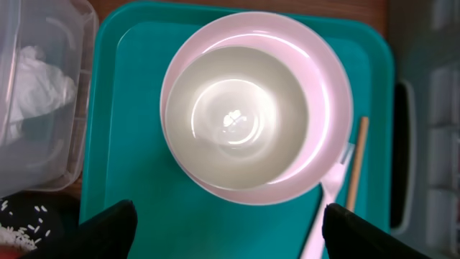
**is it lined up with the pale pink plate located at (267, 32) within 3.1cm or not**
No.

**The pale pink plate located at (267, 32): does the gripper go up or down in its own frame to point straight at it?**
up

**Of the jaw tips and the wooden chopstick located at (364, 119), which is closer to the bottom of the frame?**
The jaw tips.

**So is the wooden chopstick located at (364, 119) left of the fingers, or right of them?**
right

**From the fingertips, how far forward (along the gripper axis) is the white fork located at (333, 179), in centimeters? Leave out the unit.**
12.3

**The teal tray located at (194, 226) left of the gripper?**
Yes.

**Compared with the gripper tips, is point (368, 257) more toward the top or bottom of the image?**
Bottom.

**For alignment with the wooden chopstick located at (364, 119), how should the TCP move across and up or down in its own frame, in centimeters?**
right 14.3, then down 2.7

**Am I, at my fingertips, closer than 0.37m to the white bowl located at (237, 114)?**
Yes.

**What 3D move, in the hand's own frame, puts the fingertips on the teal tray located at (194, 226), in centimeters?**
left 3.6, then down 11.8, then forward 9.8

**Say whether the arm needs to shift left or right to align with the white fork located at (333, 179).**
right

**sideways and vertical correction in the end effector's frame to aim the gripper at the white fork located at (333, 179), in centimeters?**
right 10.7, then down 8.0

